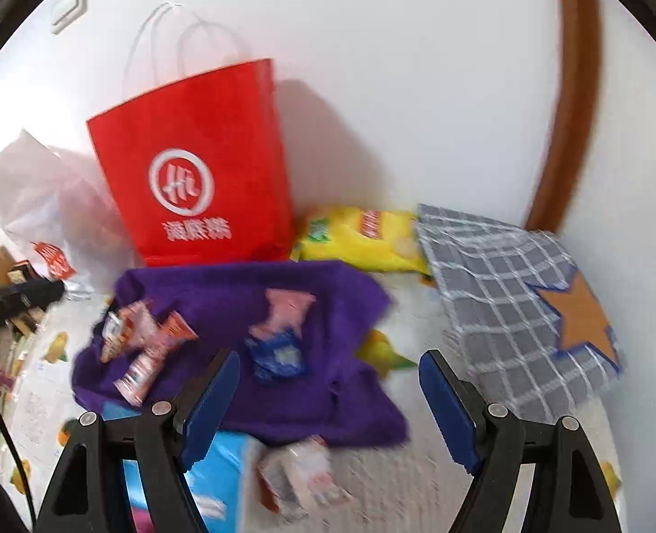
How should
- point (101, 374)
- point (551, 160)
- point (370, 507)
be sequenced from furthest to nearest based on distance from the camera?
point (551, 160), point (101, 374), point (370, 507)

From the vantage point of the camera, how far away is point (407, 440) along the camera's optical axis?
0.679 ft

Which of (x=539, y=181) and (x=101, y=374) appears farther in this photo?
(x=539, y=181)

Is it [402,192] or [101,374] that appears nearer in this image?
[101,374]

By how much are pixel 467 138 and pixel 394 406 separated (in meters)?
0.378

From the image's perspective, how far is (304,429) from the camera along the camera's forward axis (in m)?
0.193

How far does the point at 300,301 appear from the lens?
1.019ft

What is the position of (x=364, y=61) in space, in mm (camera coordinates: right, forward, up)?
(45, 282, 262)

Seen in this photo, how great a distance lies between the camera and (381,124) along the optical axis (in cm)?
34.4

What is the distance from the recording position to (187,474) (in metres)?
0.138

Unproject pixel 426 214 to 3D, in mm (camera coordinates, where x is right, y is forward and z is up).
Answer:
(153, 411, 83)

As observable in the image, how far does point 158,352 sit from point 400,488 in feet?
0.909

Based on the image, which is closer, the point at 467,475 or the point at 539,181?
the point at 467,475

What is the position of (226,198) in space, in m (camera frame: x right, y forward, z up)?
(-0.112, 0.288, 0.076)

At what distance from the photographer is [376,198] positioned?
423 millimetres

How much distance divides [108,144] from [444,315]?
45.4 centimetres

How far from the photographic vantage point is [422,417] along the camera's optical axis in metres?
0.222

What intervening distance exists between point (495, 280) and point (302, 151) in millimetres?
320

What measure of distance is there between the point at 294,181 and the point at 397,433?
1.152 ft

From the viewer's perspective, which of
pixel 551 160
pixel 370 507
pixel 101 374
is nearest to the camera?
pixel 370 507

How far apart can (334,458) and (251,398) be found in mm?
98

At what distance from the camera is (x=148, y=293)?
35.1 cm

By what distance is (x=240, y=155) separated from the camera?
0.835 ft
